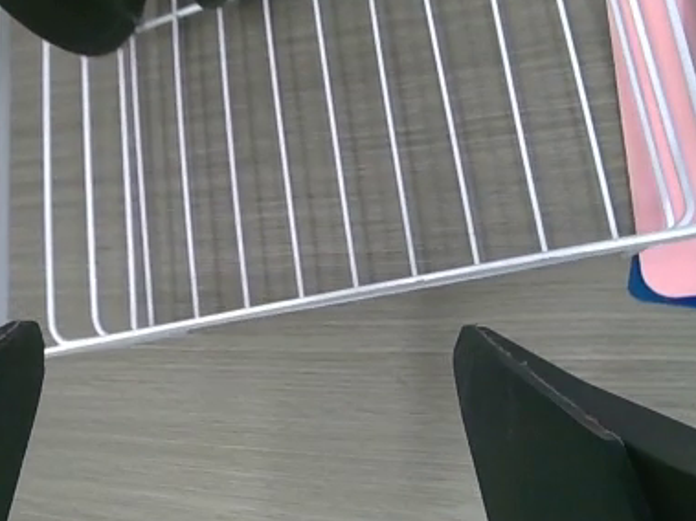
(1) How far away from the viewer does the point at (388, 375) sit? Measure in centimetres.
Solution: 36.7 centimetres.
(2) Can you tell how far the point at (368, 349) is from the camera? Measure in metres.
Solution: I'd estimate 0.373 metres.
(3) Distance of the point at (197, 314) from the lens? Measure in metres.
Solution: I'd say 0.408 metres.
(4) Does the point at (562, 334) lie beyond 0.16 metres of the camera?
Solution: Yes
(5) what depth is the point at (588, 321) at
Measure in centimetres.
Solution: It's 34.2 centimetres away.
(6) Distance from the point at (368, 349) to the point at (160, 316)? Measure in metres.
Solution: I'd say 0.128 metres.
